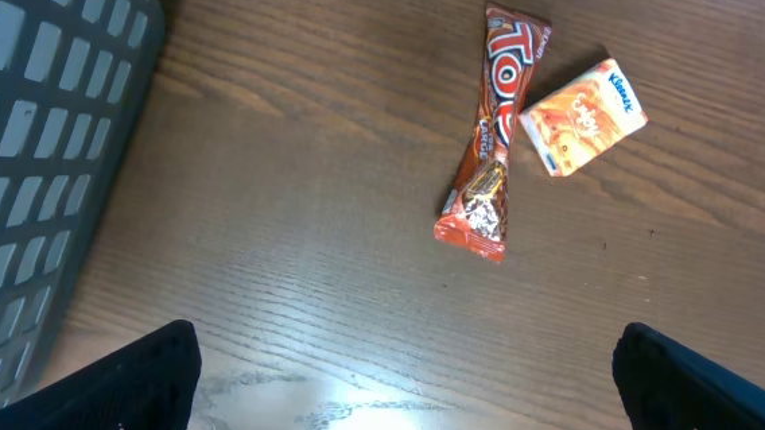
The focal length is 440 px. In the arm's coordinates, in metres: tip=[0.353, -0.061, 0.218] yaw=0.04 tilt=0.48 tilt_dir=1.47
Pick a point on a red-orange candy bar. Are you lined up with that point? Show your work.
Red-orange candy bar: at (472, 223)
Spot straight below the gripper: (381, 242)
Offset right in the picture ≈ 0.062 m
Offset up in the picture ≈ 0.017 m
Picture right, in the arm's axes = (cos(yaw), sin(yaw)) = (cos(0.04), sin(0.04)) = (0.999, 0.040)
Picture up, in the arm's axes = (-sin(yaw), cos(yaw)) = (-0.040, 0.999)
Move = offset right * picture right + offset up * picture up = 0.062 * (0.999, 0.040) + 0.017 * (-0.040, 0.999) = (0.061, 0.019) m
Goal = tip + move = (0.353, -0.061) + (0.061, 0.019) = (0.414, -0.042) m
Length of the move = sqrt(0.061^2 + 0.019^2) = 0.064 m
Lined up (within 0.02 m)? 0.064 >= 0.02, so no
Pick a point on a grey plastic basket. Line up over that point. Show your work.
Grey plastic basket: at (65, 4)
Spot straight below the gripper: (381, 242)
Offset right in the picture ≈ -0.147 m
Offset up in the picture ≈ 0.120 m
Picture right, in the arm's axes = (cos(yaw), sin(yaw)) = (cos(0.04), sin(0.04)) = (0.999, 0.040)
Picture up, in the arm's axes = (-sin(yaw), cos(yaw)) = (-0.040, 0.999)
Move = offset right * picture right + offset up * picture up = -0.147 * (0.999, 0.040) + 0.120 * (-0.040, 0.999) = (-0.152, 0.114) m
Goal = tip + move = (0.353, -0.061) + (-0.152, 0.114) = (0.201, 0.053) m
Length of the move = sqrt((-0.152)^2 + 0.114^2) = 0.190 m
Lined up before the move (within 0.02 m)? 0.190 >= 0.02, so no
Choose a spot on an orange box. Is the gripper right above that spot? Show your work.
Orange box: at (577, 123)
Spot straight below the gripper: (381, 242)
Offset right in the picture ≈ 0.132 m
Offset up in the picture ≈ 0.085 m
Picture right, in the arm's axes = (cos(yaw), sin(yaw)) = (cos(0.04), sin(0.04)) = (0.999, 0.040)
Picture up, in the arm's axes = (-sin(yaw), cos(yaw)) = (-0.040, 0.999)
Move = offset right * picture right + offset up * picture up = 0.132 * (0.999, 0.040) + 0.085 * (-0.040, 0.999) = (0.128, 0.090) m
Goal = tip + move = (0.353, -0.061) + (0.128, 0.090) = (0.481, 0.029) m
Length of the move = sqrt(0.128^2 + 0.090^2) = 0.156 m
Lined up (within 0.02 m)? 0.156 >= 0.02, so no
